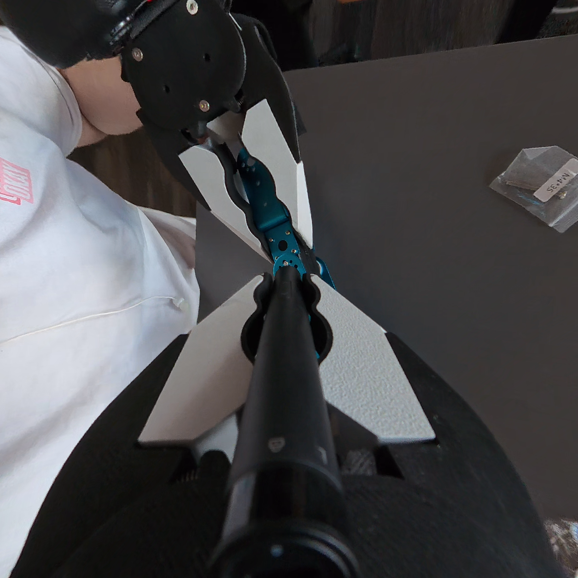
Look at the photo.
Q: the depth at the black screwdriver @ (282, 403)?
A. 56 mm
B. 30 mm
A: A
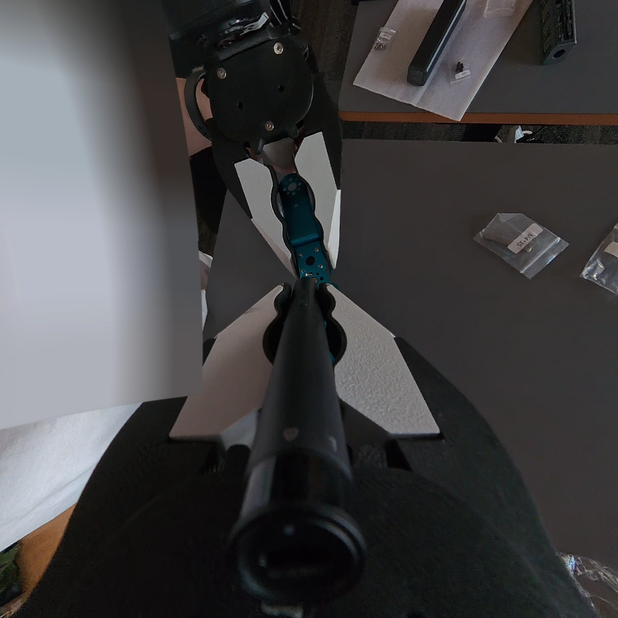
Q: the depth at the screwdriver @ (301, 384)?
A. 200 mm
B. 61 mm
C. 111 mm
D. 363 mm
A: B
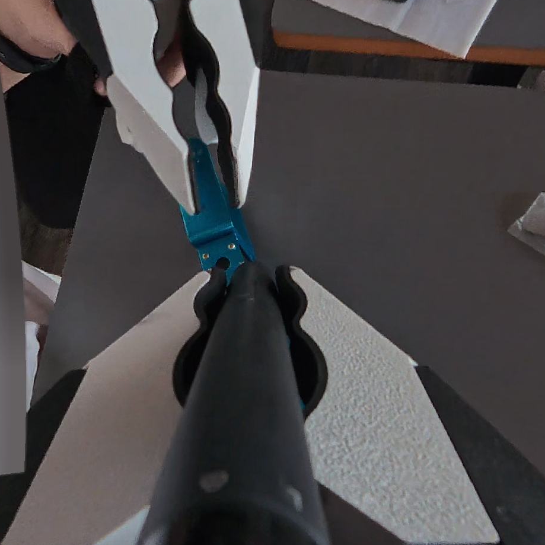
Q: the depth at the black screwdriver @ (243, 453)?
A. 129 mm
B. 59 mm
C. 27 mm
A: B
